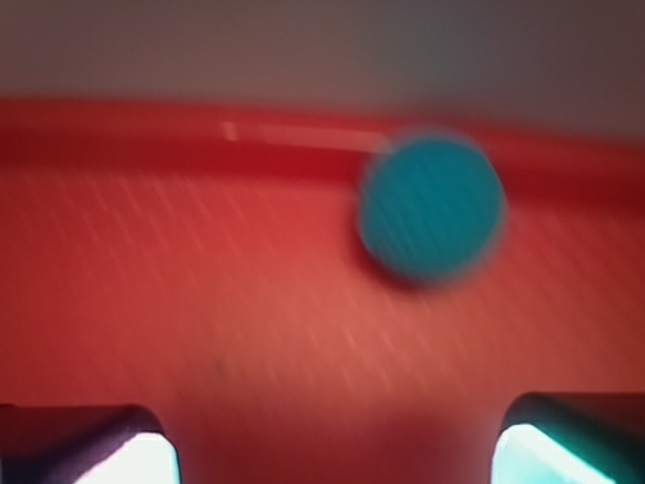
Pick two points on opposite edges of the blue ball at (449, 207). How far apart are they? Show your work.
Actual size ≈ 4.6 cm
Endpoints: (358, 207), (505, 207)
Size in pixels = 505 - 358 = 147 px
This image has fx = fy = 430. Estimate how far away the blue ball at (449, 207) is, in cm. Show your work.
Distance from the camera = focal length · actual size / size in pixels = 430 · 4.6 / 147 = 13.5 cm
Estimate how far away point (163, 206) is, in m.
0.144
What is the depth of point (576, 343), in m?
0.144
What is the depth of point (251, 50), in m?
0.156
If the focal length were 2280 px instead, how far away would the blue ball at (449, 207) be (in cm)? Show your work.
Distance from the camera = focal length · actual size / size in pixels = 2280 · 4.6 / 147 = 71.3 cm
